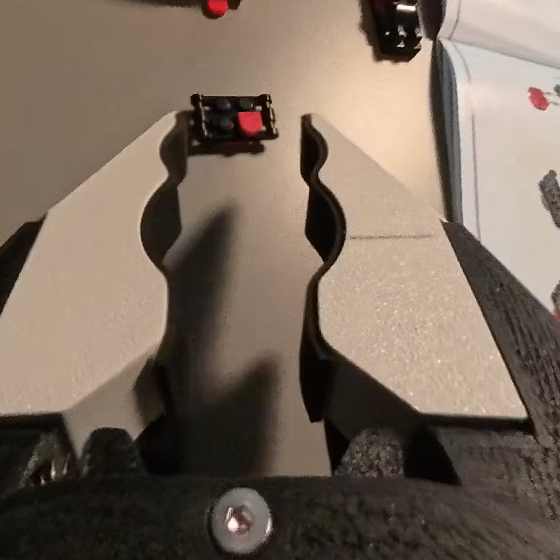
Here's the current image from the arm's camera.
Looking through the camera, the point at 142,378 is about 7.3 cm away.
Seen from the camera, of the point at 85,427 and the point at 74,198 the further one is the point at 74,198.
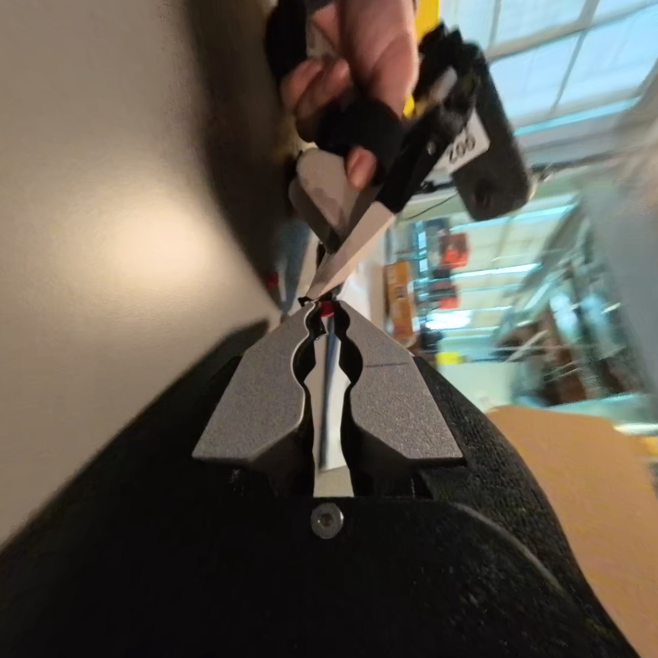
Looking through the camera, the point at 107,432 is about 7.1 cm away.
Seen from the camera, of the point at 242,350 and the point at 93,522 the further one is the point at 242,350.
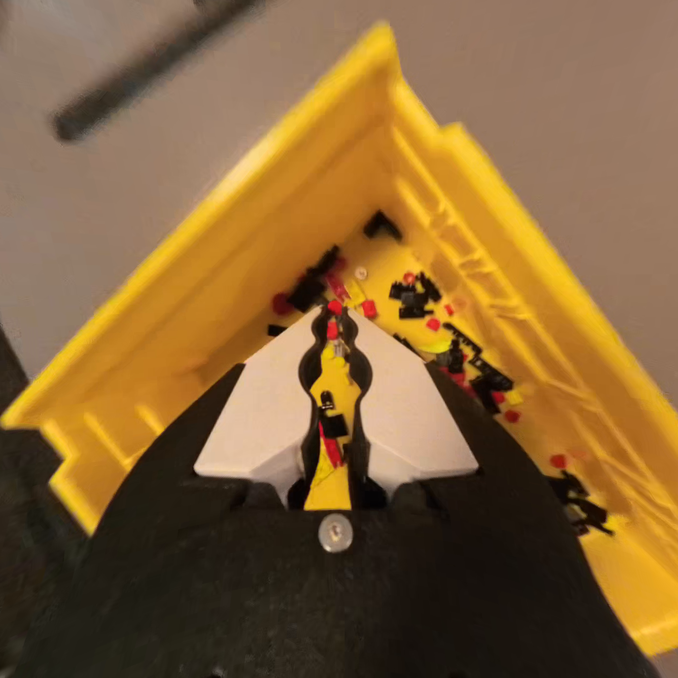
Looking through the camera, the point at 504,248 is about 9.5 cm away.
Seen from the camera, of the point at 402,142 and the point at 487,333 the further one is the point at 487,333.
